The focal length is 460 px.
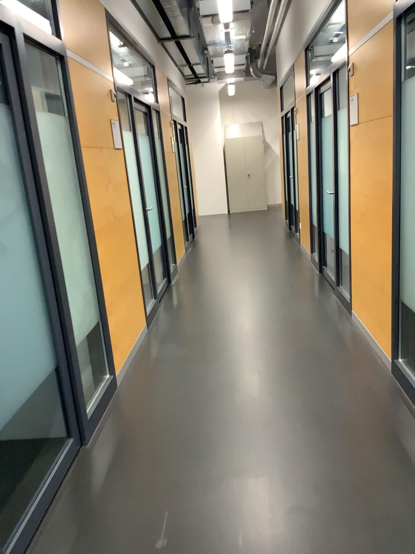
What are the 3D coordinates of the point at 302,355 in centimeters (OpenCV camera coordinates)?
(69, 61, 331)

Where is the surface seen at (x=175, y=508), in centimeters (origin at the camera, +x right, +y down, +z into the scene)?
(-13, 101, 195)

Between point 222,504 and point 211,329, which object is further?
point 211,329

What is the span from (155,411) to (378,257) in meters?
1.67

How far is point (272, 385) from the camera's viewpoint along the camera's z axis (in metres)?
2.91

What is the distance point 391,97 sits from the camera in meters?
2.51

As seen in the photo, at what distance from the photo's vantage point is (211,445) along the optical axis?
2354 millimetres

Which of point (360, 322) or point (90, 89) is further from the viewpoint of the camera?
point (360, 322)

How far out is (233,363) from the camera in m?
3.27

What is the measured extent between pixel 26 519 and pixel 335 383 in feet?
6.09

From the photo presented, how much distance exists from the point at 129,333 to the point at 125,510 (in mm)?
1574

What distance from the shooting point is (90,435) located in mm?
2531

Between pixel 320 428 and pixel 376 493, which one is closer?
pixel 376 493

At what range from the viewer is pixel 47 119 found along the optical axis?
93.5 inches

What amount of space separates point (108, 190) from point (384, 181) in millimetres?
1839

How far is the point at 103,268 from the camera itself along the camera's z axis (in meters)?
3.07

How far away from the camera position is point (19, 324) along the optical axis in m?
1.94

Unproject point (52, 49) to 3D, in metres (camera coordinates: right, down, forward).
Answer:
(-0.78, -1.11, 2.31)

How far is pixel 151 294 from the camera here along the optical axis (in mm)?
4602

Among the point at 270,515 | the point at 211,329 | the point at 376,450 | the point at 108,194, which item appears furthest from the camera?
the point at 211,329

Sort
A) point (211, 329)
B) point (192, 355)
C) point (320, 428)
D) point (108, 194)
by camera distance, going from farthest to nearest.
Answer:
point (211, 329) → point (192, 355) → point (108, 194) → point (320, 428)

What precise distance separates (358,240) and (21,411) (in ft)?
7.93

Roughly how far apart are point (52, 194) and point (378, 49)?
205cm
